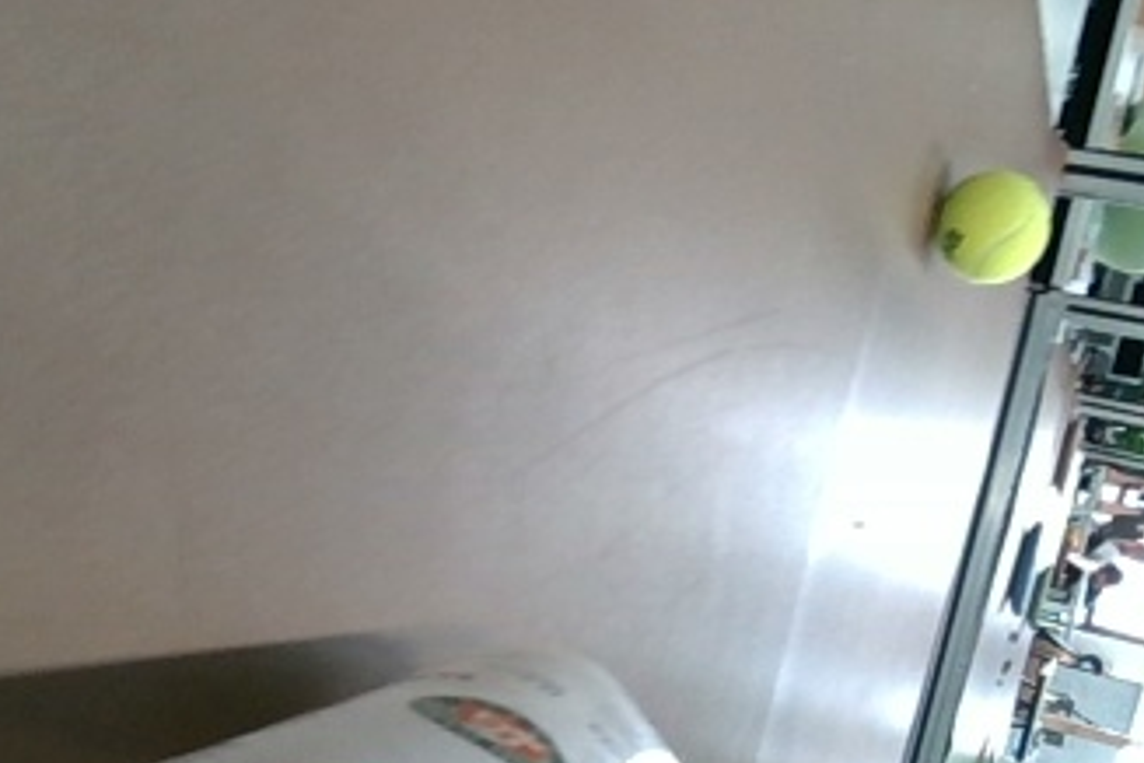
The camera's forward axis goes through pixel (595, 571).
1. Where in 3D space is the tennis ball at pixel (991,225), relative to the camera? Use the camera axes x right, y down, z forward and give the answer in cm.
[23.8, -20.7, 81.1]
